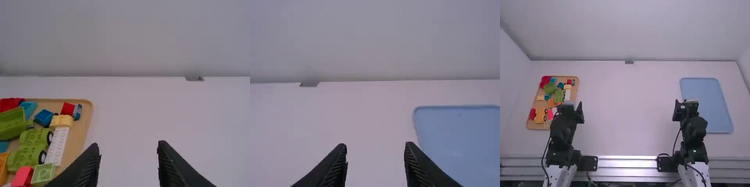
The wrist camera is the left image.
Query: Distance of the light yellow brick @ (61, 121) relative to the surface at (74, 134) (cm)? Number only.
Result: 4.5
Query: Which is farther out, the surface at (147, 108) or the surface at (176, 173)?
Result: surface at (147, 108)
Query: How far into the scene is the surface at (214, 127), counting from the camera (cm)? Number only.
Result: 38.3
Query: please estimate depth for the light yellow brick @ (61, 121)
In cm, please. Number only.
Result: 36.6
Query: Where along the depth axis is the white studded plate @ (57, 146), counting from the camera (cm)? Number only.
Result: 32.6
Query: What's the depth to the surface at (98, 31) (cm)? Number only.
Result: 49.6
